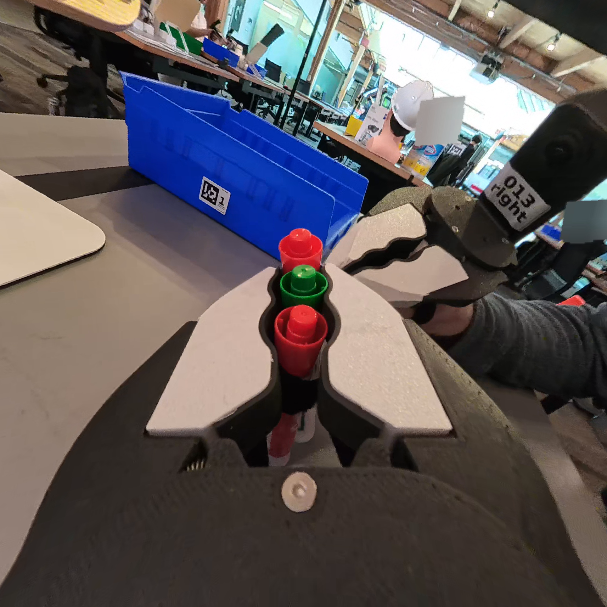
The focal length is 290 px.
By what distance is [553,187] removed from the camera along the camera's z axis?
16.2cm

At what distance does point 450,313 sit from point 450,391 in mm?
203

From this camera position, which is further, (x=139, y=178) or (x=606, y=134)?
(x=139, y=178)

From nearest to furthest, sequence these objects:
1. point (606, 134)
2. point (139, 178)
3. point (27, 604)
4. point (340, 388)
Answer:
point (27, 604) < point (340, 388) < point (606, 134) < point (139, 178)

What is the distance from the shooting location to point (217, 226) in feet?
1.154

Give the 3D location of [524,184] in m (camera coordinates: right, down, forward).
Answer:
(0.138, -0.075, 0.176)

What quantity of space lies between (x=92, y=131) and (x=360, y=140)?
1.698 m

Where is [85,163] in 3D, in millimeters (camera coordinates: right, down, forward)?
(-258, -167, 330)

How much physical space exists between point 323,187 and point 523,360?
0.367 metres

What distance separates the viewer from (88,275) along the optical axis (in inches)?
8.57

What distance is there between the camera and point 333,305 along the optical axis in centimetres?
9.9

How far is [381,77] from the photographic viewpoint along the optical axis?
9.364ft

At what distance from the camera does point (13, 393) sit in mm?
145

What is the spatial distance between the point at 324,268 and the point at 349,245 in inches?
1.96

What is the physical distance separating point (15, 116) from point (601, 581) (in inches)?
28.50

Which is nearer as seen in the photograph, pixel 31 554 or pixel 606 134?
pixel 31 554

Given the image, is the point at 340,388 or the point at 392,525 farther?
the point at 340,388

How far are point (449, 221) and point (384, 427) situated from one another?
170mm

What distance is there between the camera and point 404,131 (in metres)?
1.479

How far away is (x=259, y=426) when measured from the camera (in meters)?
0.073

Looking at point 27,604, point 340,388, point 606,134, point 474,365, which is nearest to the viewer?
point 27,604

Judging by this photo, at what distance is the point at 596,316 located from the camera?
1.136ft

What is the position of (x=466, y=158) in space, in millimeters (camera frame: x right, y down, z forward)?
(1125, -1002, 1941)
